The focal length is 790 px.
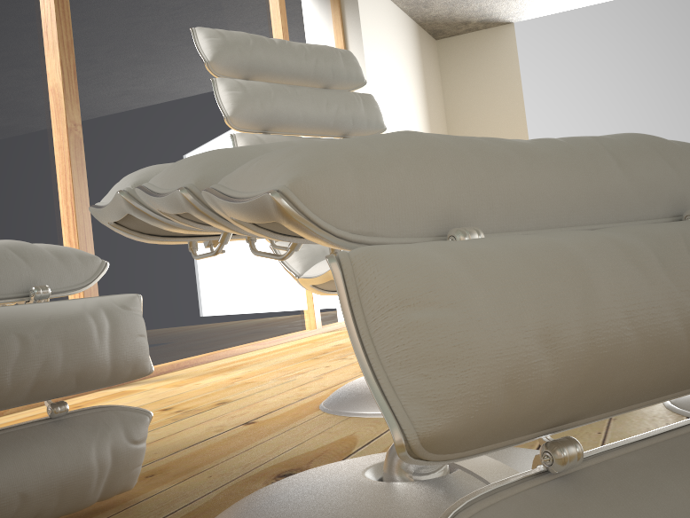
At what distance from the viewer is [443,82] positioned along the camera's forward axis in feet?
24.2

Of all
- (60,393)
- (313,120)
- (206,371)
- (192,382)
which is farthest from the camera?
(206,371)

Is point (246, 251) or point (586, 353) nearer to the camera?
point (586, 353)

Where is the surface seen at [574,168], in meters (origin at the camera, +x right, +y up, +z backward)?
(0.19, 0.08, -0.66)

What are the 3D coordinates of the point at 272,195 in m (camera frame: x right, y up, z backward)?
(-0.05, 0.04, -0.50)

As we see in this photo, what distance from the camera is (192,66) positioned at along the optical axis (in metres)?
3.63

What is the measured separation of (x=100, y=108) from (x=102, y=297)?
2066 millimetres

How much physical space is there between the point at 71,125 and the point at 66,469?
6.68 feet

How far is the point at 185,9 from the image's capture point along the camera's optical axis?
3.64m

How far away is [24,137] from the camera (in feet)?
8.59

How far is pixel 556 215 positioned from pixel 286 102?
145 cm

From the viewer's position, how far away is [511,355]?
1.42 ft

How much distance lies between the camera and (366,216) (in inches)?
21.2

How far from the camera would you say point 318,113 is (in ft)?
6.84

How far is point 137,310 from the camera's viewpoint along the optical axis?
1.14m

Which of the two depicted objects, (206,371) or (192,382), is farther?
(206,371)

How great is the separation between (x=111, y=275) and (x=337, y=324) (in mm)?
2040

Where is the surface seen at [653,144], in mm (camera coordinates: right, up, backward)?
(291, 109, -737)

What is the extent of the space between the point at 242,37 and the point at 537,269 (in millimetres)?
1704

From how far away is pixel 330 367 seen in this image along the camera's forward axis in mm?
2653

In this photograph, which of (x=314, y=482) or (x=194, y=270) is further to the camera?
(x=194, y=270)

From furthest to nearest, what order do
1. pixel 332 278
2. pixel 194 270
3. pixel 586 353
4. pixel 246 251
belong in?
pixel 246 251 > pixel 194 270 > pixel 332 278 > pixel 586 353

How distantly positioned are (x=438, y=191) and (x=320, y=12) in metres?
4.88
